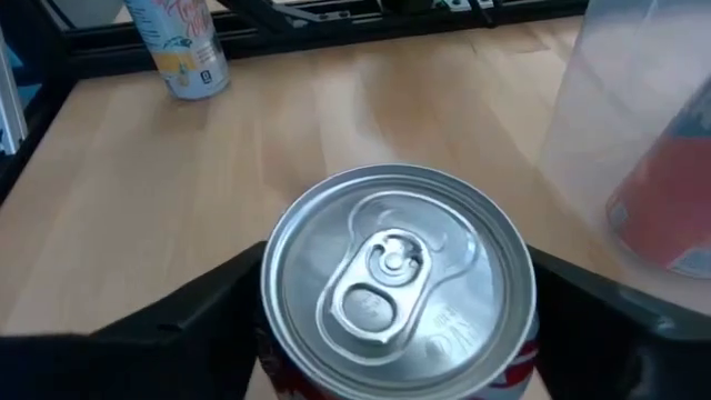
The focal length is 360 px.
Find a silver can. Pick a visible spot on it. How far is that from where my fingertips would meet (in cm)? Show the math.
Where the fingertips would meet: pixel (390, 262), depth ≈ 10.9 cm
Silver can: pixel (398, 282), depth ≈ 7.8 cm
Forward = object depth − fingertip depth = 7.8 − 10.9 = -3.1 cm
Right of the fingertips ≈ -0.1 cm
Down from the fingertips ≈ -0.1 cm
Straight-line distance = √(forward² + right² + down²) = √((-3.1)² + (-0.1)² + (-0.1)²) = 3.1 cm
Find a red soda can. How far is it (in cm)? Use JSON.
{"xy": [660, 200], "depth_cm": 17.4}
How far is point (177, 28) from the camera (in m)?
0.283
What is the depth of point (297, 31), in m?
0.362
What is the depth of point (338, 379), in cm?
7.0
